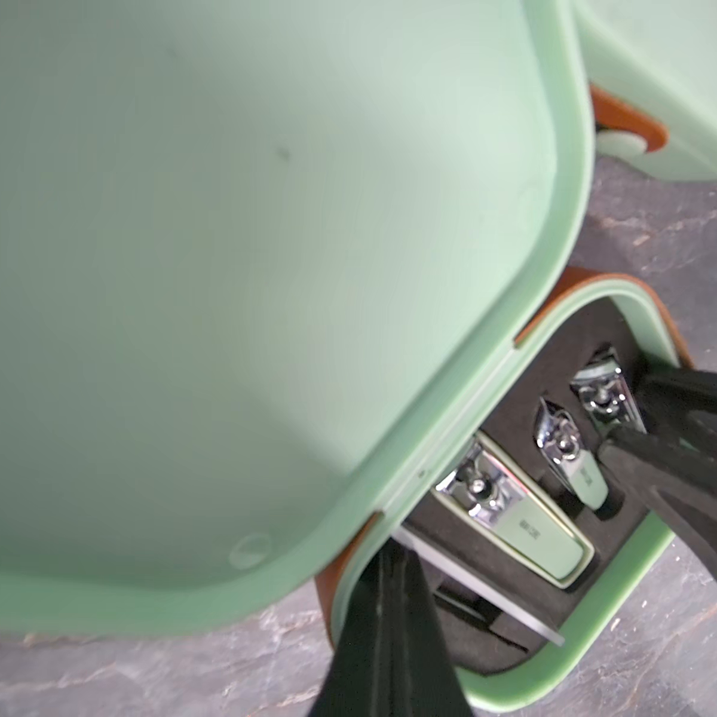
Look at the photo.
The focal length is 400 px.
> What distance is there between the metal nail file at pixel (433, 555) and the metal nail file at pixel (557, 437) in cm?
4.3 cm
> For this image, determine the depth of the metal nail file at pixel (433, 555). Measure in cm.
9.9 cm
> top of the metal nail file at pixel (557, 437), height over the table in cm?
1.5 cm
